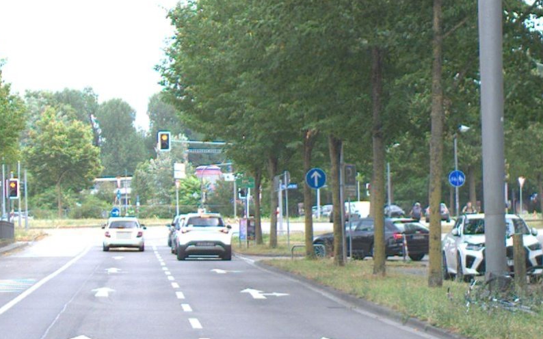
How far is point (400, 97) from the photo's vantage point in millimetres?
51902

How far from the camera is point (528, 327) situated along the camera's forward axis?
1103 inches

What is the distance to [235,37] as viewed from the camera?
51611 millimetres

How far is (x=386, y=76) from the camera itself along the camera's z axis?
174 ft

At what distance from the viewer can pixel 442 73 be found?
43.4 meters

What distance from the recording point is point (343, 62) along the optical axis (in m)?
52.1

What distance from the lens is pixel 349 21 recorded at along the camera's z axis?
144 ft

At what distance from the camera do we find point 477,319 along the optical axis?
2990 centimetres

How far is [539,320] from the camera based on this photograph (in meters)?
29.4
